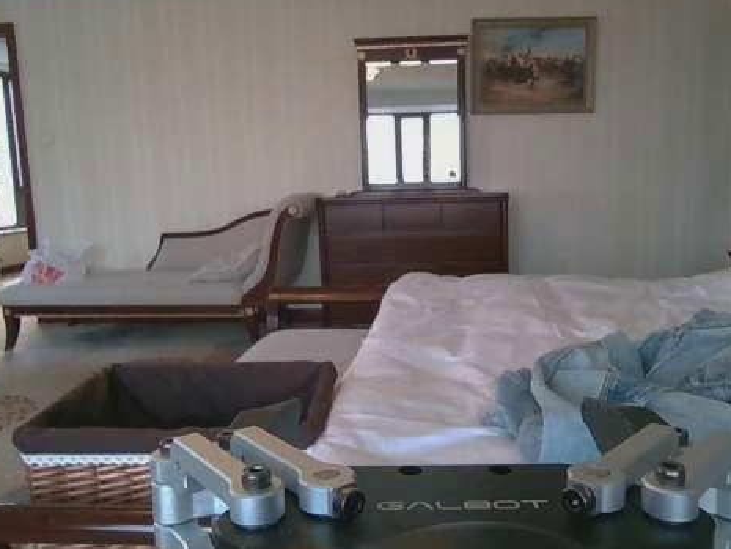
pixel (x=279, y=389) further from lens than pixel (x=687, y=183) no
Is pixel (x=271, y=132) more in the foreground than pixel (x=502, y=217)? no
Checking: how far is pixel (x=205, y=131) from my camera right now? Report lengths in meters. around 4.39 metres
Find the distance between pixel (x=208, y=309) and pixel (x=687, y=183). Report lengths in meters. around 3.24 metres
